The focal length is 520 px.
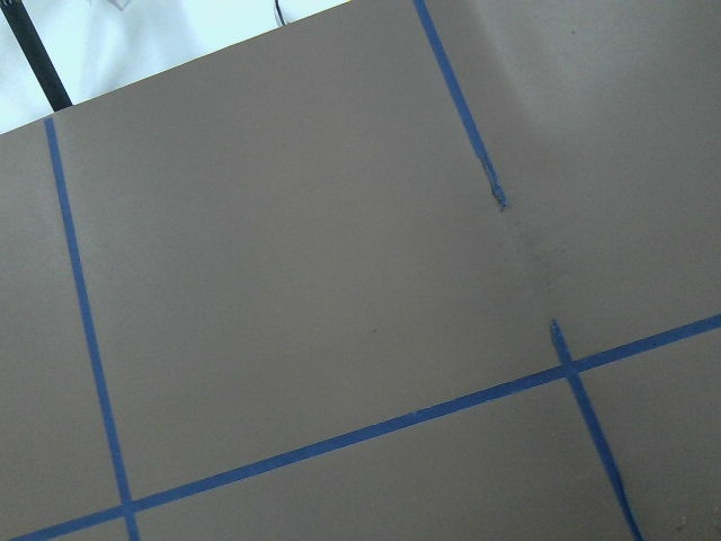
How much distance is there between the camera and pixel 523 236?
45.6cm

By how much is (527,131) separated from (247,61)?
28.3cm

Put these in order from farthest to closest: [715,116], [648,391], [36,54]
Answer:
[36,54] → [715,116] → [648,391]

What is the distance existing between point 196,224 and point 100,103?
0.577 feet

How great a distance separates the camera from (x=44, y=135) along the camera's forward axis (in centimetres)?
54.3

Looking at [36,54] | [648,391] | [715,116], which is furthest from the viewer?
[36,54]

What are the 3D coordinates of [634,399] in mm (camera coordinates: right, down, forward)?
(220, 101, 420)

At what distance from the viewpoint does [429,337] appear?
0.452 metres

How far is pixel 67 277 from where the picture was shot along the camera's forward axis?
511mm

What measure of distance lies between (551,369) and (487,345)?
0.180 ft

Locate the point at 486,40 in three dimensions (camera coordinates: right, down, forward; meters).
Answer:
(0.118, -0.221, 0.495)

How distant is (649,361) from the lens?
0.423 meters

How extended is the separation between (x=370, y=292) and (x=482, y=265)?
10.1 cm

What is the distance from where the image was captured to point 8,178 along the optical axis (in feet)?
1.773

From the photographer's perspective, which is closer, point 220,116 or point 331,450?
point 331,450

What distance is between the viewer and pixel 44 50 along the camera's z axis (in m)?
0.593

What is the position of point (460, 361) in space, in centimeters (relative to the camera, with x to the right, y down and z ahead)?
(8.4, 7.4, 44.5)

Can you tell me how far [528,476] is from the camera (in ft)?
1.382

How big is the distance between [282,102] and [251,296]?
19.3 cm

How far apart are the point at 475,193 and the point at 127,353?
35.2 cm

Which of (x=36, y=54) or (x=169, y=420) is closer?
(x=169, y=420)

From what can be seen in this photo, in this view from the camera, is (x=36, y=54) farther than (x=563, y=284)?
Yes

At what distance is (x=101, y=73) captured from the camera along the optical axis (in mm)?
655
